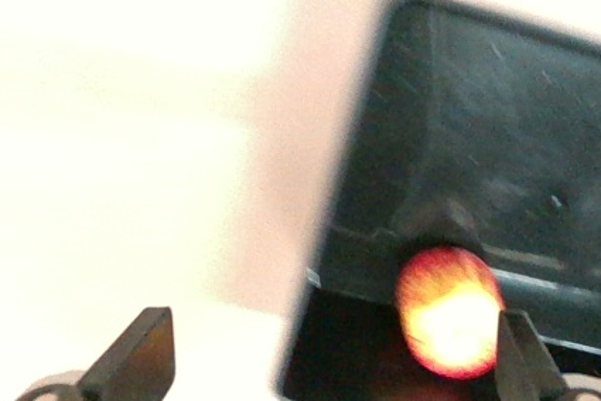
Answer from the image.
Seen from the gripper's frame, the fingertips reach the box seen at column 535, row 140 by moving 11.8 cm to the right, 3.9 cm up and 19.6 cm forward.
